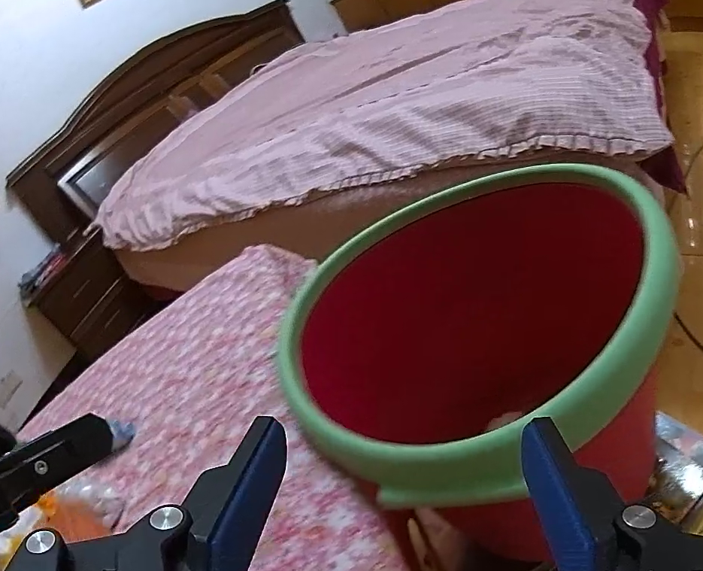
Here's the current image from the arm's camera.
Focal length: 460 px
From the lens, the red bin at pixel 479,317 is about 0.395 m away.
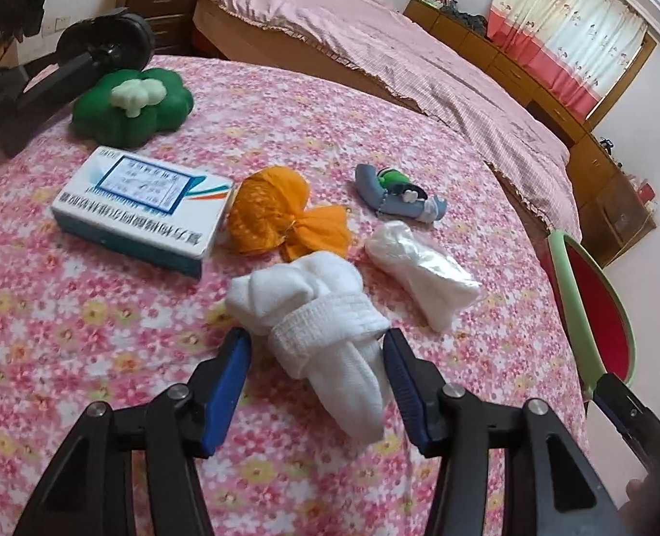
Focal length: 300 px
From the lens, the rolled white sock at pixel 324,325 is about 0.102 m away.
